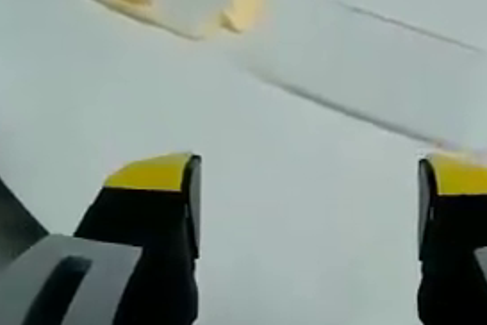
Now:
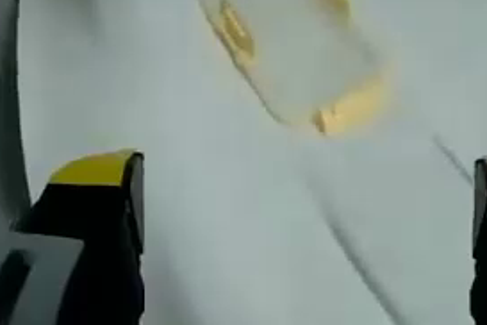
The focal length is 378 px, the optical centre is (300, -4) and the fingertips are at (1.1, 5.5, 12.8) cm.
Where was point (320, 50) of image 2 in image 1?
out of view
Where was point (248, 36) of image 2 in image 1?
out of view
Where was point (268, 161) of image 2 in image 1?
[205, 68]
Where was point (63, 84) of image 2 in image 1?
[11, 112]
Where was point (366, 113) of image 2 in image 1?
[262, 4]
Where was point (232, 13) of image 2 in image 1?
out of view
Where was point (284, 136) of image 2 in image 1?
[204, 46]
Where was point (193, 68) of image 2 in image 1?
[102, 37]
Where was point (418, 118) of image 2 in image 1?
out of view
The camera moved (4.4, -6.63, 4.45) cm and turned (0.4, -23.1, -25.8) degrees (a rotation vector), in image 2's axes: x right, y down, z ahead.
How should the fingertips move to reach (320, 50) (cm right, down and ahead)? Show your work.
In image 1: out of view, so can't triangulate
Depth by eye ≈ 32.1 cm
Right of the camera = (x − centre x) × depth / focal length = (320 − 300) × 32.1 / 378 = 1.7 cm
Down from the camera = (y − centre y) × depth / focal length = (50 − (-4)) × 32.1 / 378 = 4.6 cm
Offset = (right, down, depth) − fingertips = (1.7, 4.6, 32.1) − (1.1, 5.5, 12.8) = (0.6, -0.9, 19.3) cm
Between the fingers? no
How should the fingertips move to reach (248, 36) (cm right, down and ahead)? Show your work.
In image 1: out of view, so can't triangulate
Depth by eye ≈ 27.8 cm
Right of the camera = (x − centre x) × depth / focal length = (248 − 300) × 27.8 / 378 = -3.8 cm
Down from the camera = (y − centre y) × depth / focal length = (36 − (-4)) × 27.8 / 378 = 2.9 cm
Offset = (right, down, depth) − fingertips = (-3.8, 2.9, 27.8) − (1.1, 5.5, 12.8) = (-4.9, -2.6, 15.0) cm
Between the fingers? no
